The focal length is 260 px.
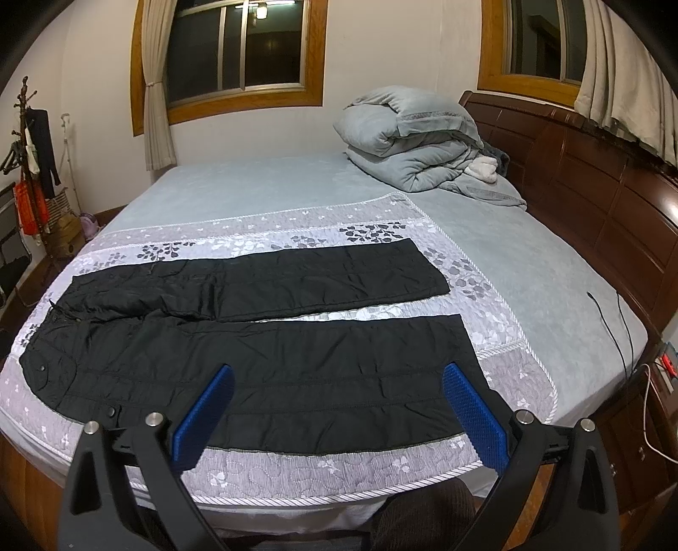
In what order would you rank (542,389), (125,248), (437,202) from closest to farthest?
(542,389) < (125,248) < (437,202)

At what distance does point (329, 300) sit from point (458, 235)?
0.47m

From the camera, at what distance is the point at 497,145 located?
1133 millimetres

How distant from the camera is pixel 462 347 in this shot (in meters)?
0.38

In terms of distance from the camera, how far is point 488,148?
1.02 meters

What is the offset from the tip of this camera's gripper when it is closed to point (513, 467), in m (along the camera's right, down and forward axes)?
(0.046, 0.011, -0.083)

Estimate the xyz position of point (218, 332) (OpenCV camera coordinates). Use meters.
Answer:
(-0.194, 0.069, 0.387)

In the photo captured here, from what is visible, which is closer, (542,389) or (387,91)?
(542,389)

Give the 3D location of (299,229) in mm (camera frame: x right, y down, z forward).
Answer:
(-111, -173, 723)

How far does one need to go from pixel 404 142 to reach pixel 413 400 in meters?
1.04

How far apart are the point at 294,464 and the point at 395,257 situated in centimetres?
45.5

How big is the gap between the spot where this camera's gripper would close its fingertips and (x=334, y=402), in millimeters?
220

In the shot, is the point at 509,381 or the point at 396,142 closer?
the point at 509,381

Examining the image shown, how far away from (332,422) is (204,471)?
0.18 meters

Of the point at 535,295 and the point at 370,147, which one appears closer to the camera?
the point at 535,295

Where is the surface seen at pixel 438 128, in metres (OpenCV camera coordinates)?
(0.427, -0.693, 0.904)

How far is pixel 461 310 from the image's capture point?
0.45 meters

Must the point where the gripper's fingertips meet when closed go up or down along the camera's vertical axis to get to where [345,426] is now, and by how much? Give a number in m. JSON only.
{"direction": "down", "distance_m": 0.133}

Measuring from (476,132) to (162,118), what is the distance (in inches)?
84.75

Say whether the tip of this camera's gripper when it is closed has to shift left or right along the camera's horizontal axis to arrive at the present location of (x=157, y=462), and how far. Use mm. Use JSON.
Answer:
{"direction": "left", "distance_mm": 50}

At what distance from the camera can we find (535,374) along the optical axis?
0.35m

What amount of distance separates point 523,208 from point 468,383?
4.169 feet

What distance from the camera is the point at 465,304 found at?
46.5cm

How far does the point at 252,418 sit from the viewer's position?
295 millimetres

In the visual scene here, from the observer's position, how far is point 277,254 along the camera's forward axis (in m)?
0.58

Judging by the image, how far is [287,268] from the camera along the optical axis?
0.54 m

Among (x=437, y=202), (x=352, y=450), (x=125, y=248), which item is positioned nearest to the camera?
(x=352, y=450)
